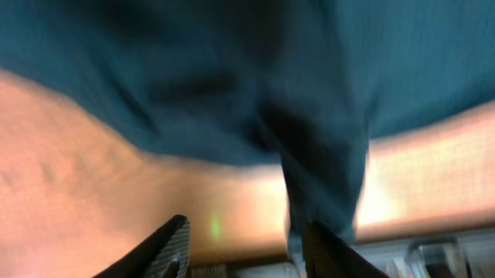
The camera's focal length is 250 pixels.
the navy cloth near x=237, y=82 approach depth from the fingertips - 0.072 m.
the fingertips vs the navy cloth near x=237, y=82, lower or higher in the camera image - Lower.
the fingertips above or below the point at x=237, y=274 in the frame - Above.
